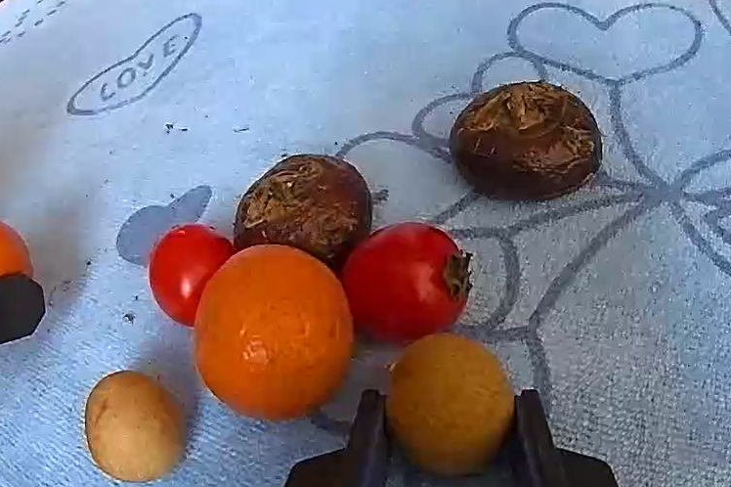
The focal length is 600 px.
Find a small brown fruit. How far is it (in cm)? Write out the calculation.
Position in the image: (307, 203)
Edges: (245, 194), (371, 221)
Apparent span = sqrt((371 - 245)**2 + (221 - 194)**2) = 129 px
Real span ~ 3.6 cm
Depth = focal length * real span / apparent span = 600 * 3.6 / 129 = 16.7 cm
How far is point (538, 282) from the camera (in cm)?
15.3
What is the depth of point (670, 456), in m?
0.119
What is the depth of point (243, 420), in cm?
13.9
